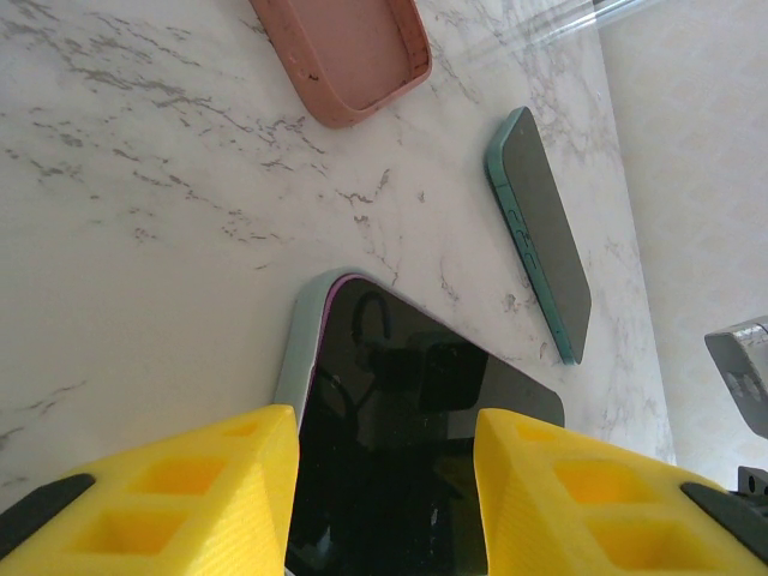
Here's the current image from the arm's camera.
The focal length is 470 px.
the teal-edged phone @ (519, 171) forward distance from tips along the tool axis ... 16.9 centimetres.
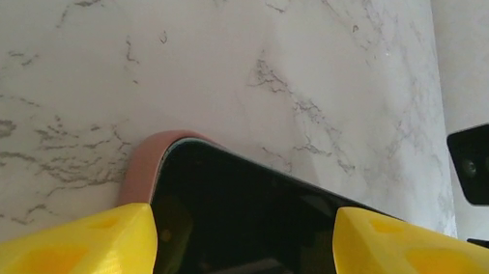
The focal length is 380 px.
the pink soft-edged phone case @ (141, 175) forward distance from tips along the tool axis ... 1.3 centimetres.
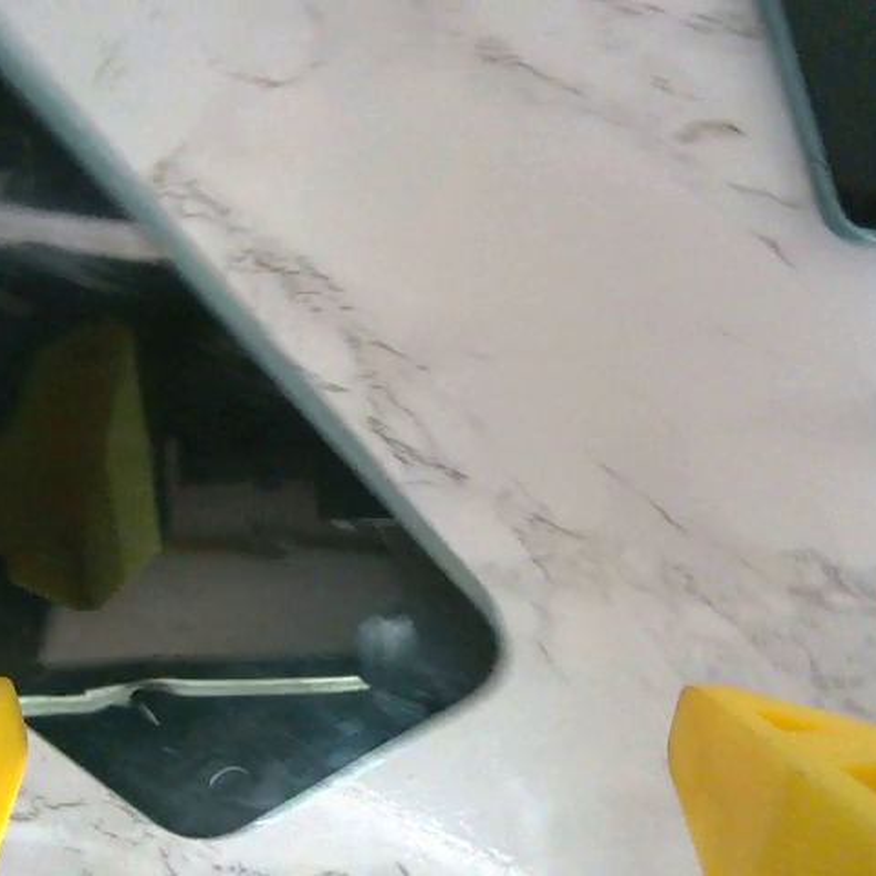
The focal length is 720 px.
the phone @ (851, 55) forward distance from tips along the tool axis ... 11.9 centimetres.
